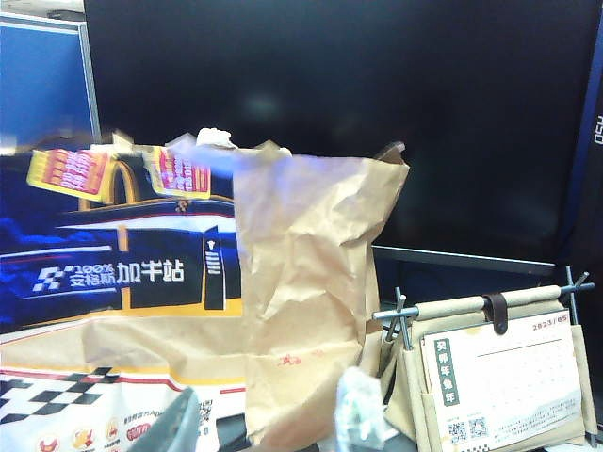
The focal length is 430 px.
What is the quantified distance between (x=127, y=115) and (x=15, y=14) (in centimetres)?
31.9

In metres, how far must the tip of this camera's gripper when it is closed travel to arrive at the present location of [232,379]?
0.31

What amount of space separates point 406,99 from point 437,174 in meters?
0.10

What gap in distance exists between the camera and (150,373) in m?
0.38

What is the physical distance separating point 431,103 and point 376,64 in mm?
79

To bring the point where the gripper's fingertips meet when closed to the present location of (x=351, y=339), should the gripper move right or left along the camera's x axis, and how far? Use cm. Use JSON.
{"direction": "right", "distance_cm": 5.1}

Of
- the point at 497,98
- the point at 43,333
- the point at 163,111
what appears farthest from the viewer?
the point at 163,111

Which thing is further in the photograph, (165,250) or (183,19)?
(183,19)

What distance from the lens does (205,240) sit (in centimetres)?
37.8

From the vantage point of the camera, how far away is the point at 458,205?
52.8cm

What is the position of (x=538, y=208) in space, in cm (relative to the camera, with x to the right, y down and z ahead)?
(27.0, -1.9, 50.3)

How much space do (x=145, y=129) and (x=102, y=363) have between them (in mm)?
355

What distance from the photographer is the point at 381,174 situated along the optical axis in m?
0.36

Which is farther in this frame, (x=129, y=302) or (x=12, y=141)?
(x=12, y=141)

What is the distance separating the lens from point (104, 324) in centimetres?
37.7

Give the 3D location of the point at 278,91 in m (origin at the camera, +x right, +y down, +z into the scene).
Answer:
(-0.036, -0.169, 0.546)

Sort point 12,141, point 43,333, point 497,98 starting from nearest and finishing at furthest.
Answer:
1. point 43,333
2. point 497,98
3. point 12,141

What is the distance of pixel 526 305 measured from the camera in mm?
431

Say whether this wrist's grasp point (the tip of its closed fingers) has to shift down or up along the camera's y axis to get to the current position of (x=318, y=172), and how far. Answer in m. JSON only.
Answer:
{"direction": "up", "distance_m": 0.080}

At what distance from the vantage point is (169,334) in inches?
15.30

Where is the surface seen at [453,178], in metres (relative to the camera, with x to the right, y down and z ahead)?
(0.178, -0.056, 0.520)

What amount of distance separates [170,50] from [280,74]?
0.511 feet

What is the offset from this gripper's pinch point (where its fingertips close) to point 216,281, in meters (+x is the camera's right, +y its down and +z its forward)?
(-0.073, 0.014, 0.293)

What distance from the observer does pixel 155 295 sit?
1.267 ft

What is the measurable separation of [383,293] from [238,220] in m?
0.37

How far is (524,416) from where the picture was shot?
0.41 meters

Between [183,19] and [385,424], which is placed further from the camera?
[183,19]
